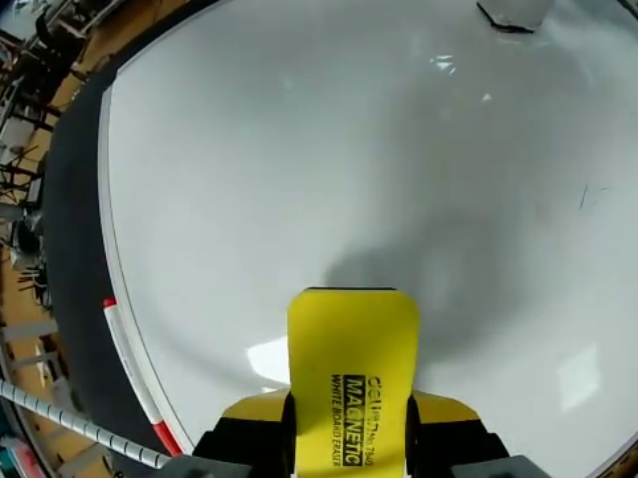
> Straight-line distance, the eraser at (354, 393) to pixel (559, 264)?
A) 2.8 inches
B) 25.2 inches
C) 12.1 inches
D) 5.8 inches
D)
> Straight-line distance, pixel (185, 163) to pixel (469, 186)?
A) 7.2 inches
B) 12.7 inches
A)
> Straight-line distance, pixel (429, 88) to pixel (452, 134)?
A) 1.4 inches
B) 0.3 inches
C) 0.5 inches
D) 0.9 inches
A)
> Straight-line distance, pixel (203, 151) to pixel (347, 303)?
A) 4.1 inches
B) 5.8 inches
B)
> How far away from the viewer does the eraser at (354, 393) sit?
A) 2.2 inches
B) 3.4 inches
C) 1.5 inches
B)
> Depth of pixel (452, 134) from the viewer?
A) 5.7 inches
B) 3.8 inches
A)
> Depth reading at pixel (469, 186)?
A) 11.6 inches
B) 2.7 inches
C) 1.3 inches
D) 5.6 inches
D)
